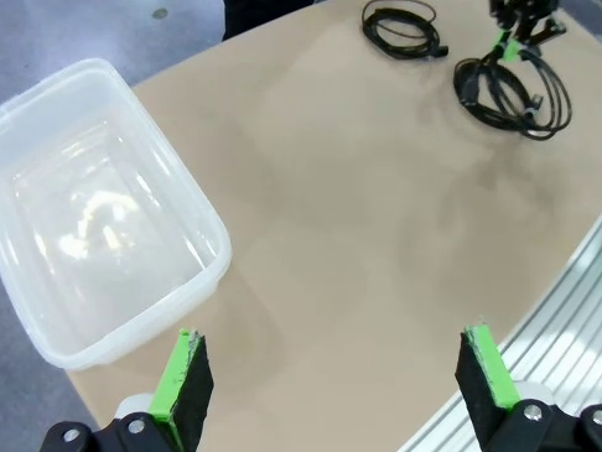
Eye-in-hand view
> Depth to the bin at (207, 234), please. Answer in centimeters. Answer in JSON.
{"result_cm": 45.2}
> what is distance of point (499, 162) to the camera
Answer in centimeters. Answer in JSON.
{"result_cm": 62.0}
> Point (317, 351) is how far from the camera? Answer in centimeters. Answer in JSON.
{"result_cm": 47.8}
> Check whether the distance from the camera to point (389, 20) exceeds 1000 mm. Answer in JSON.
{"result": false}
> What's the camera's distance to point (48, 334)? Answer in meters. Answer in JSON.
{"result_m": 0.362}
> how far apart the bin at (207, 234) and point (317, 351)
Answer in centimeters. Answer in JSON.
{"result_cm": 17.2}
